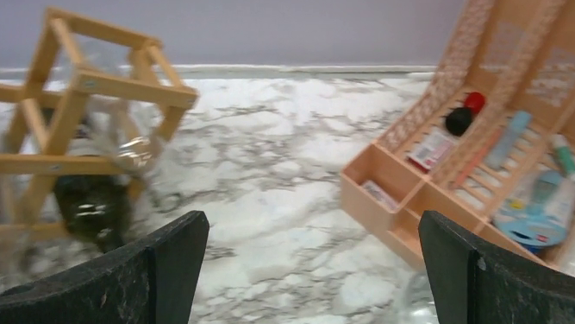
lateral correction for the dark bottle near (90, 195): left
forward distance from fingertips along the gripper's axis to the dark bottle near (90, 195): 6.7 in
